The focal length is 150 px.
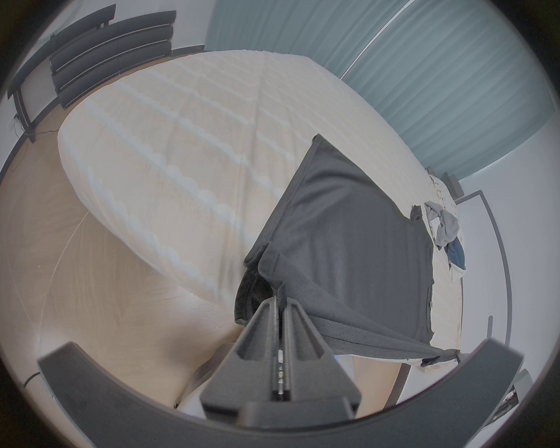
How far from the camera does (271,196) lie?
0.21 metres

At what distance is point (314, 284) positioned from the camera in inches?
6.74

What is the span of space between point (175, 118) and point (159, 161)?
9.0 cm

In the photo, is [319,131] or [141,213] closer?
[141,213]

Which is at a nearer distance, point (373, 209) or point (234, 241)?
point (234, 241)

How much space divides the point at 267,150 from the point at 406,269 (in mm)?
398

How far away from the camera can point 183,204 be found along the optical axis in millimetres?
154

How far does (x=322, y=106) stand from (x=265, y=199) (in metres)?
0.43

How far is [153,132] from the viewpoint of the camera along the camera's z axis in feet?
0.51

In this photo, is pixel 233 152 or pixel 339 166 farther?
pixel 339 166

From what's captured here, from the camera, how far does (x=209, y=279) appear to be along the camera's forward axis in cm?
15.1

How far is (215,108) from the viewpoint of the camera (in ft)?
0.71

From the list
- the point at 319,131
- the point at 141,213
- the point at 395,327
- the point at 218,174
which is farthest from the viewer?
the point at 319,131

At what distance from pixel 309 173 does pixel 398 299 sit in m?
0.31

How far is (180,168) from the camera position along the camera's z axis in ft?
0.53

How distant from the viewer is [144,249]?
14.3cm

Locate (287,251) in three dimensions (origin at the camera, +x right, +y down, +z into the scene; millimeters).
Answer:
(11, 33, 184)

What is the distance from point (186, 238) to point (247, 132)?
0.19 metres

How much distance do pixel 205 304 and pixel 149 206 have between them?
1.574ft

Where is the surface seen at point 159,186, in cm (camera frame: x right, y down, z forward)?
(-13.9, -4.4, 14.6)

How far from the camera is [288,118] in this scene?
0.29 meters

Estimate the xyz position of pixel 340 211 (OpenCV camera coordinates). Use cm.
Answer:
(10.3, -2.1, 24.3)

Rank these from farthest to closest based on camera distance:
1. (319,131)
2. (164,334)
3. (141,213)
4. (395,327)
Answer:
(164,334) > (319,131) > (395,327) > (141,213)
